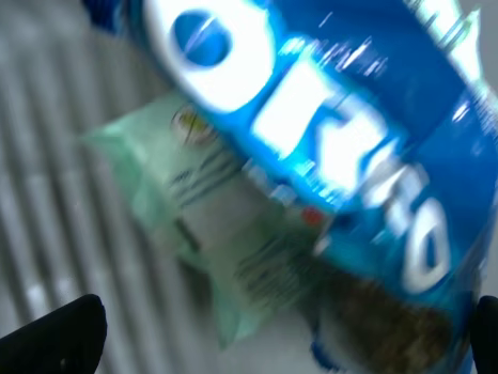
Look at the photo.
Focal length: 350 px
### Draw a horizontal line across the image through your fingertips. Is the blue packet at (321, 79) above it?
Yes.

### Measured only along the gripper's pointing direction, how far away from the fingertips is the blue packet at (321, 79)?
Approximately 0.5 in.

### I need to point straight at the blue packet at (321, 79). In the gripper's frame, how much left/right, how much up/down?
Right 0.4 in, up 2.4 in.

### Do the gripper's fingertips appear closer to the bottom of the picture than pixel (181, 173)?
Yes.

